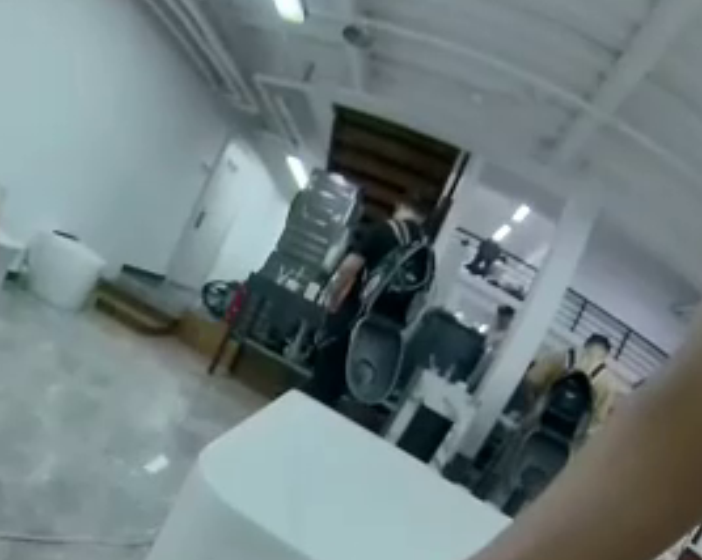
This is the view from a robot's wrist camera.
Under 0.43 m from the camera, the tub @ x=360, y=495? Format: JSON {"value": false}
How big is the depth gap between pixel x=289, y=336 and pixel x=37, y=310? [m] Format: JSON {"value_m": 1.19}
How far from the camera would you say pixel x=6, y=124 is? [m] Format: JSON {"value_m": 1.96}
In this image, which is closer: pixel x=37, y=270 or pixel x=278, y=380? Format: JSON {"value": "pixel x=37, y=270"}
